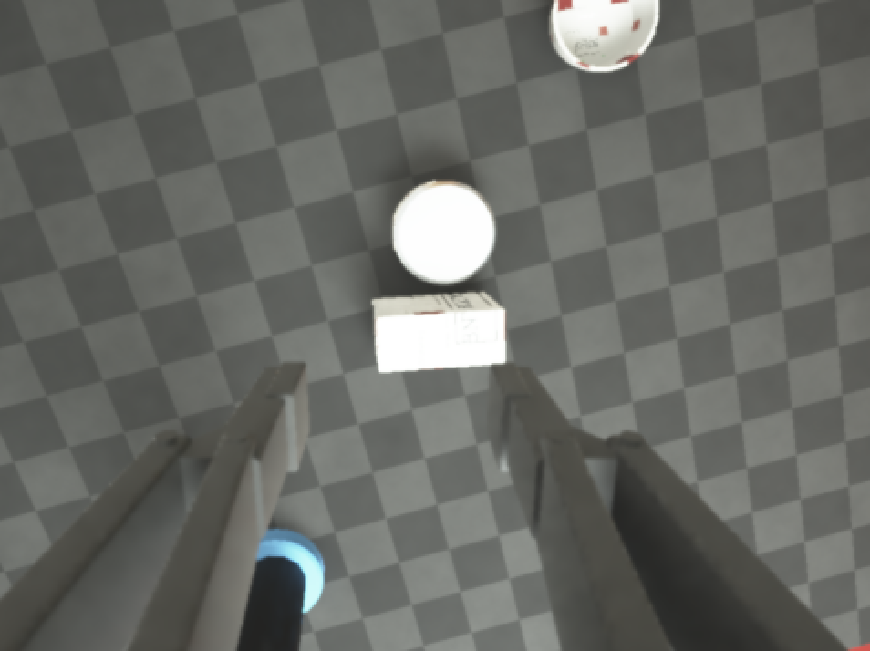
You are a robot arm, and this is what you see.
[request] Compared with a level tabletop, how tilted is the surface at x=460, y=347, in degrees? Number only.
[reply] 0
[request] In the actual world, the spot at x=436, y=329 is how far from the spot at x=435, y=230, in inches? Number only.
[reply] 3.2
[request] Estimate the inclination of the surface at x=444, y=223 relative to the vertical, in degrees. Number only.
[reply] 90
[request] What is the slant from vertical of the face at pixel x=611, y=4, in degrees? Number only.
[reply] 90
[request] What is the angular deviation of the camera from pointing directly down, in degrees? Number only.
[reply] 17
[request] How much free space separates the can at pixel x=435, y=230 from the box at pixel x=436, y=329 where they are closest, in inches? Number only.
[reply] 0.6
